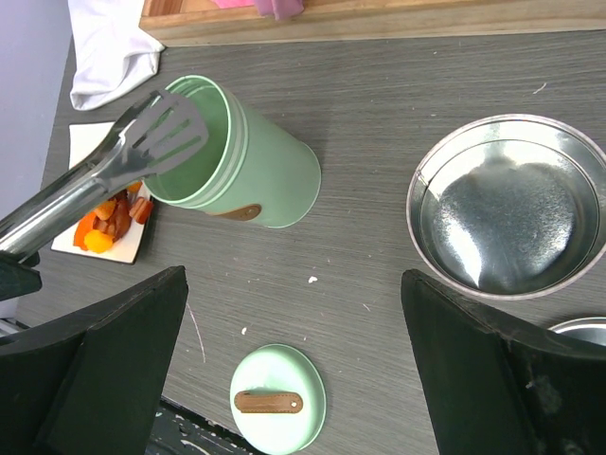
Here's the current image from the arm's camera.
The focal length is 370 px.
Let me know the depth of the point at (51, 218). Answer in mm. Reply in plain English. The point at (51, 218) appears at a camera distance of 248 millimetres.
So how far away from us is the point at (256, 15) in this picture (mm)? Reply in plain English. The point at (256, 15) has a depth from the camera of 414 millimetres.
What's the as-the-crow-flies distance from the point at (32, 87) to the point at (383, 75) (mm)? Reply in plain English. The Euclidean distance from the point at (32, 87) to the point at (383, 75) measures 685 millimetres.
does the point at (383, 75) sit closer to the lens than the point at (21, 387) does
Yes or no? no
